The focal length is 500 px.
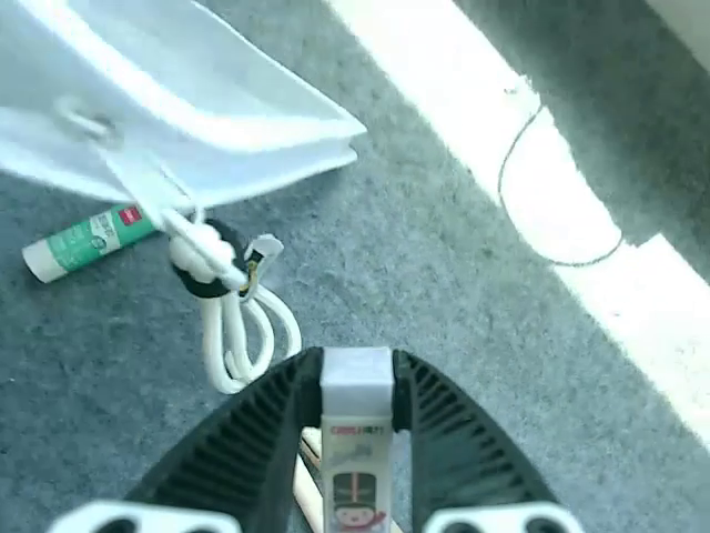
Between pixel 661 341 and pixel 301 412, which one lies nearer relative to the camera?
pixel 301 412

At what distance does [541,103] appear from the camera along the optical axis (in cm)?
33.0

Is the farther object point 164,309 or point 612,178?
point 612,178

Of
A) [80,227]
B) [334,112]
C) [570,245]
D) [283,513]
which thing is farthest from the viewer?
[570,245]

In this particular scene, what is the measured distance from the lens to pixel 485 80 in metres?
0.324

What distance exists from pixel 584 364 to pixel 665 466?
8.2 centimetres

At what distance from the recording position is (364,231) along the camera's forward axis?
296mm

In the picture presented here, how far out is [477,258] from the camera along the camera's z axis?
308 mm

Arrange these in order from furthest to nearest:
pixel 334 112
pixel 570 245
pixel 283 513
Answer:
pixel 570 245 → pixel 334 112 → pixel 283 513

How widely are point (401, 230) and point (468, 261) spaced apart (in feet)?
0.152

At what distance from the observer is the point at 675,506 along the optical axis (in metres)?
0.311

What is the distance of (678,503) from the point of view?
311mm

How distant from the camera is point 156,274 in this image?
27.1 cm

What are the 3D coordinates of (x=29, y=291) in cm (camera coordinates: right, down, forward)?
(-17.5, 1.3, 25.9)

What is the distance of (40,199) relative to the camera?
265 mm

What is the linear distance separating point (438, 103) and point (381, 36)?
55 mm

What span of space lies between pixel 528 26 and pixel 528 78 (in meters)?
0.037

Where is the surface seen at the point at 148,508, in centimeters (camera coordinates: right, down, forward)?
(-3.2, 3.6, 7.4)

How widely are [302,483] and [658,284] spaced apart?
256 millimetres

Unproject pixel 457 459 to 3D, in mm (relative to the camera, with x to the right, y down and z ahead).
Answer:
(16, 34, 89)

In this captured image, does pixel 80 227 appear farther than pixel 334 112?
No

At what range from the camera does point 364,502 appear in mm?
126

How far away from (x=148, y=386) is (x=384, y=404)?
0.192 metres
